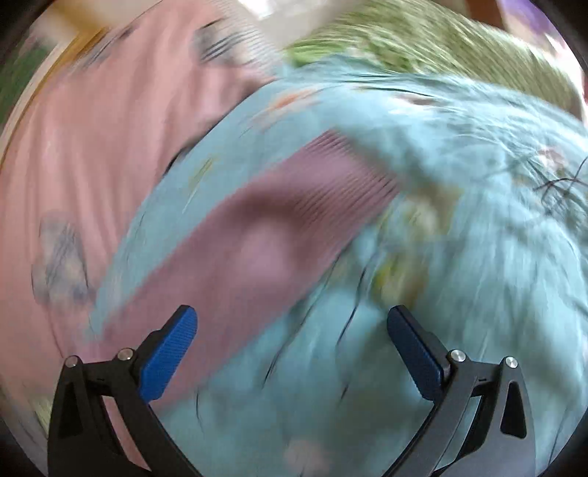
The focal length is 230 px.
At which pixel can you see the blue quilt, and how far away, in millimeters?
[459,257], 86 millimeters

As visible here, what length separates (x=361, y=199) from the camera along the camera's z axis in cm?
13.1

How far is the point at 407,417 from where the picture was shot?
0.232ft

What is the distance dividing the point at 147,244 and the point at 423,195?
0.315 m

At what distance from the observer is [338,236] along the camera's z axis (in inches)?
5.14

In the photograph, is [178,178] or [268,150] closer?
[268,150]

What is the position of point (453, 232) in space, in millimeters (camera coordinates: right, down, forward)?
(82, -4, 93)

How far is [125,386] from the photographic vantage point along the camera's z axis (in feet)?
0.144

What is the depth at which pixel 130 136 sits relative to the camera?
32.4 cm

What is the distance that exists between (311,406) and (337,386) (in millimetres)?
20

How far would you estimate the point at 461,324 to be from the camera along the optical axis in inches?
2.94

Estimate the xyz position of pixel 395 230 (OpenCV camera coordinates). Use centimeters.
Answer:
(5.7, -0.5, 11.4)

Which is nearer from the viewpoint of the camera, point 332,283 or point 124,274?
point 332,283

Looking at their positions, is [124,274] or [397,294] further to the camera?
[124,274]

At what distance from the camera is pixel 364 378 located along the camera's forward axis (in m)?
0.092

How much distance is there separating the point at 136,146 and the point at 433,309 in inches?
19.52

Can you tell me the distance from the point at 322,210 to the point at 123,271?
1.027ft

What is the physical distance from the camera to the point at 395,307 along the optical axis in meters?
0.094
